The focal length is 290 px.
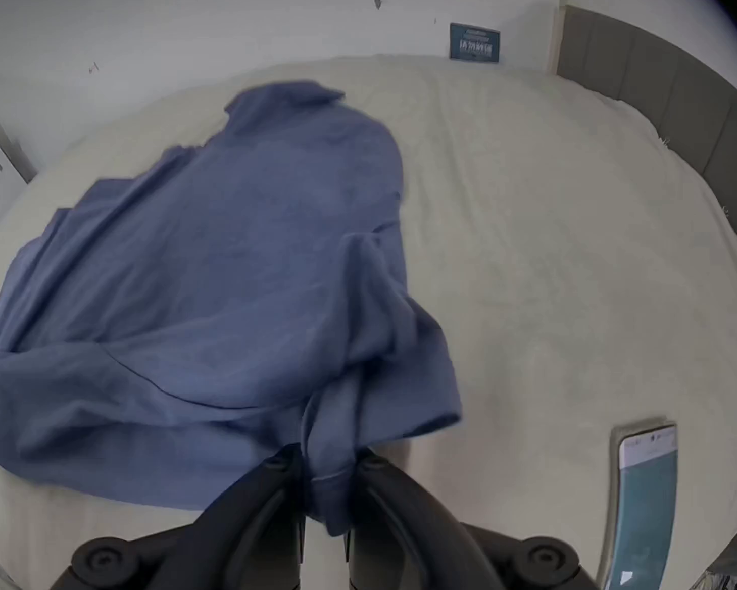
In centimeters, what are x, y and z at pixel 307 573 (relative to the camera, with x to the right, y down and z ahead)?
(-2.1, 12.1, 8.3)

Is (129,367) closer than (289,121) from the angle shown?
Yes

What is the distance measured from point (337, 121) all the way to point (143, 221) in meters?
0.220

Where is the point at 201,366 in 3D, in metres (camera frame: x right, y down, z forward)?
(-0.089, 0.038, 0.133)

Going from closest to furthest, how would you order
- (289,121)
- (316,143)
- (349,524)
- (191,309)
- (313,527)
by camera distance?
(349,524)
(313,527)
(191,309)
(316,143)
(289,121)

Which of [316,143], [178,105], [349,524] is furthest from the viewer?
[178,105]

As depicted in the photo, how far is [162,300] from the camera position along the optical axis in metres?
0.166

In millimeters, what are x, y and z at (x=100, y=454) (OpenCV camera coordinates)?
(-166, 98, 105)

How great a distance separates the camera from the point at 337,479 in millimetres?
78

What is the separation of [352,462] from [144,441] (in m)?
0.132

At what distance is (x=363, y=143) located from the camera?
0.249 m

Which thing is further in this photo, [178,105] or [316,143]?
[178,105]

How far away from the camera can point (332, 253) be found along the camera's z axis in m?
0.179

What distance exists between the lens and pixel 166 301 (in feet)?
0.544

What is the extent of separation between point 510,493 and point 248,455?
12.8 centimetres

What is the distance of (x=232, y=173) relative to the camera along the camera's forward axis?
231 mm

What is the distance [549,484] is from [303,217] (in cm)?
22.1

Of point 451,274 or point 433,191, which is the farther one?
point 433,191

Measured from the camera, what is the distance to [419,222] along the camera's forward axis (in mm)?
190

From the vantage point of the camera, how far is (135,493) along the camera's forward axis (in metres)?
0.098

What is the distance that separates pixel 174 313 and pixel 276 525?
157mm

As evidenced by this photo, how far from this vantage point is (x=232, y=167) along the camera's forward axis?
0.237 meters

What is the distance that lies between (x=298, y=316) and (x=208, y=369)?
0.057 meters
